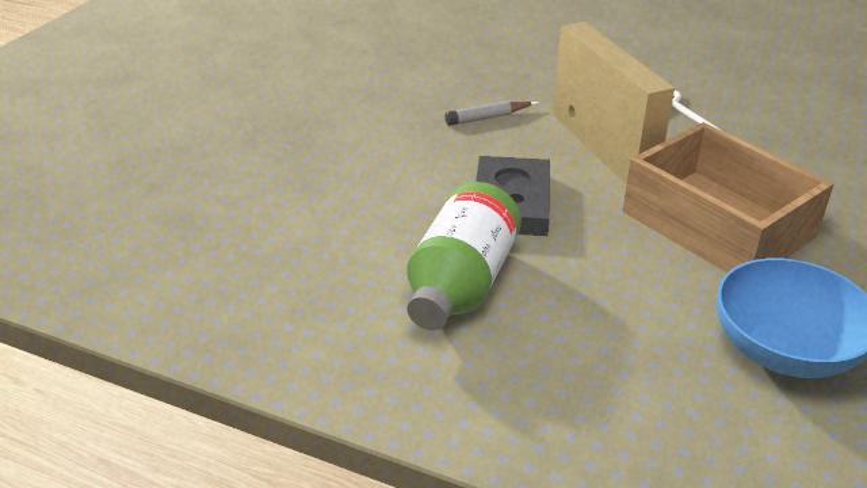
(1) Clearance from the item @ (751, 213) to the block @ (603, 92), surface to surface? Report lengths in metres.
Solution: 0.01 meters
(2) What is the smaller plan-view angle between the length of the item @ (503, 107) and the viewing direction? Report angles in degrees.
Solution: 70°
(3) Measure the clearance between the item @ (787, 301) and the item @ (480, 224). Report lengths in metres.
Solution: 0.16 meters
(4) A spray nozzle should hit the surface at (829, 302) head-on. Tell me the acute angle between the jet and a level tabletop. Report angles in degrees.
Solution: 36°
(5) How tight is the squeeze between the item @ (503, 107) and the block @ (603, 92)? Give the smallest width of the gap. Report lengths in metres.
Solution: 0.02 meters
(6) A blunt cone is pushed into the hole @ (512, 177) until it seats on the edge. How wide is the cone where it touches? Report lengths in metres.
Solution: 0.03 meters
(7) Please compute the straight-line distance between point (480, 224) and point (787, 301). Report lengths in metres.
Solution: 0.24 meters
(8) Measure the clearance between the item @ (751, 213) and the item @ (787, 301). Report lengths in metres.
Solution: 0.02 meters
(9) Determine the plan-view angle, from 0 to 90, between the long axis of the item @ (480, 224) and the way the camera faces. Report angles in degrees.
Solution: 21°
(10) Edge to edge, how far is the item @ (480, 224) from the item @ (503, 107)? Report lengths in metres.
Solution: 0.19 meters
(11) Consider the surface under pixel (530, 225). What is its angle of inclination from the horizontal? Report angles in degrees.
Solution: 90°
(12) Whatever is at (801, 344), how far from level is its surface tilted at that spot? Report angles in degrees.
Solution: 0°
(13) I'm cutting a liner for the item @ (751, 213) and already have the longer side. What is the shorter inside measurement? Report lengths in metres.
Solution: 0.09 meters
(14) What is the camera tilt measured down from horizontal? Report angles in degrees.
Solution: 37°
